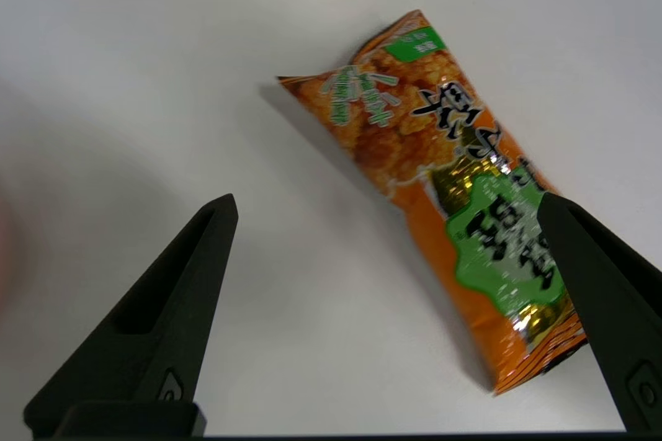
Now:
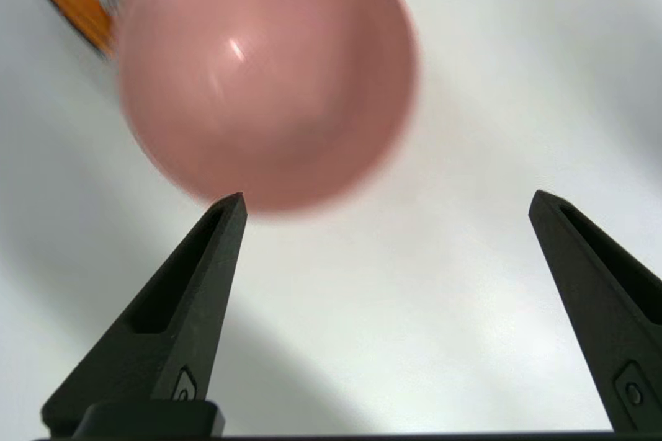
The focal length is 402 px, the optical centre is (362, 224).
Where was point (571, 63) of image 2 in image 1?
[294, 182]
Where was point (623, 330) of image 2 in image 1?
on the gripper
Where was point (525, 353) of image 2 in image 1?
out of view
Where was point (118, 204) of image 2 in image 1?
out of view
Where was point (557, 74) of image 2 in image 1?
[279, 198]
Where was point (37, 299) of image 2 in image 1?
out of view
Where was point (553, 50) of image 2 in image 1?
[269, 172]
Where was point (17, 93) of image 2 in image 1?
out of view
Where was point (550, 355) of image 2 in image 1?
out of view
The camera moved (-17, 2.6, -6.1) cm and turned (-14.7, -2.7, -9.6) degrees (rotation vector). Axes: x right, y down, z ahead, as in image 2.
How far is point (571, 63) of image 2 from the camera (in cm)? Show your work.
In image 1: (294, 182)
Lens distortion: small
Corrected for the turn = (294, 182) rotated by (14.7, 2.7, 9.6) degrees = (327, 63)
Parallax in x = 327 - 571 = -244 px
Pixels from centre = 327 - 362 = -35 px
Depth = (focal length * move right - pixels from centre * move ahead) / parallax = (402 * (-17) - (-35) * (-6.1)) / (-244) = (-6834 - 213.5) / (-244) = -7047.5 / (-244) = 28.9 cm
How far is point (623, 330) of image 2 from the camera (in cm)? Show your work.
In image 1: it moves with the camera, so can't triangulate
Depth ~ 8.2 cm
